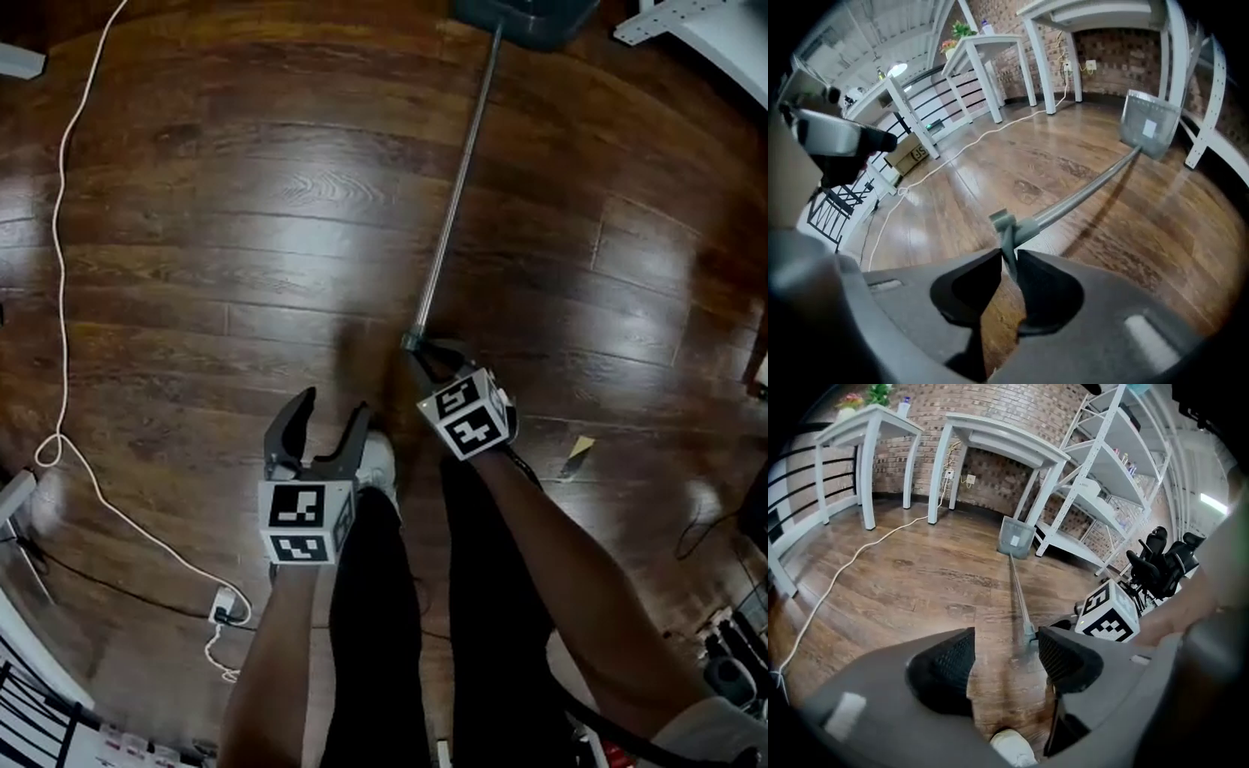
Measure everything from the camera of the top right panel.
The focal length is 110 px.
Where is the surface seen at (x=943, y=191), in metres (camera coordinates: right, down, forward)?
(-0.302, -0.016, 0.483)

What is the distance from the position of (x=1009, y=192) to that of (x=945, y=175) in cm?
42.3

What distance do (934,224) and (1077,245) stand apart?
447mm

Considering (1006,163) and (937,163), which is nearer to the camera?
(1006,163)

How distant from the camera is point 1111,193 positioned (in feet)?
0.815

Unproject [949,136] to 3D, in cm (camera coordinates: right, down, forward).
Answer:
(-76.0, -72.8, 125.0)

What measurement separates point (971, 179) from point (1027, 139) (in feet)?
1.151

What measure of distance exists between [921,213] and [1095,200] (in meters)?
0.660

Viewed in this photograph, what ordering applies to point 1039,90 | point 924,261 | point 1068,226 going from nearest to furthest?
point 1068,226, point 924,261, point 1039,90

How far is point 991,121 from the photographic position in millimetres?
1060

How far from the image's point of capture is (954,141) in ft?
3.280

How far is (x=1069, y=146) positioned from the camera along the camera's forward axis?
418 mm

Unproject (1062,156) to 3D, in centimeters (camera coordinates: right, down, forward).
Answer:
(19.7, -14.3, 39.3)

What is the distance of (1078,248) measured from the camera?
20.5 cm

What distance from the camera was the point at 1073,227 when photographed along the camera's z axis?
0.235 metres

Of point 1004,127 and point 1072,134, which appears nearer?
point 1072,134

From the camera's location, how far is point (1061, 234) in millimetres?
235

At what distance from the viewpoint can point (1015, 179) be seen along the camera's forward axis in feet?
1.264

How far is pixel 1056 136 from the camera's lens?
1.613 ft

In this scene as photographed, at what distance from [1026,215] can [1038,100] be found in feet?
5.274

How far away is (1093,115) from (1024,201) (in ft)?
2.588

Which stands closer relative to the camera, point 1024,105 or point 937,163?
point 937,163

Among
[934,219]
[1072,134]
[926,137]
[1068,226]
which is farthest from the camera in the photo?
[926,137]
